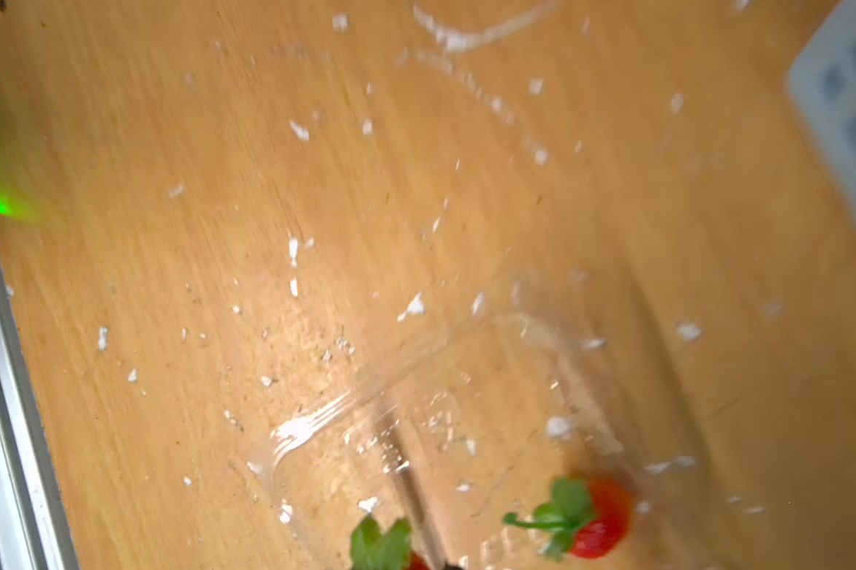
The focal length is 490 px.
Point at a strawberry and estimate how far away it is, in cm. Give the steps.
Position in the image: (584, 514)
Opposite edges: (503, 520), (630, 517)
Size in the image = sqrt((630 - 503)^2 + (520 - 517)^2) = 127 px
Actual size: about 4.2 cm
Depth = focal length * actual size / size in the image = 490 * 4.2 / 127 = 16.2 cm
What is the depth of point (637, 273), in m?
0.176
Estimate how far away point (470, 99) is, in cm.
19.8
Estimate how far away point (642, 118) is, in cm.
17.8
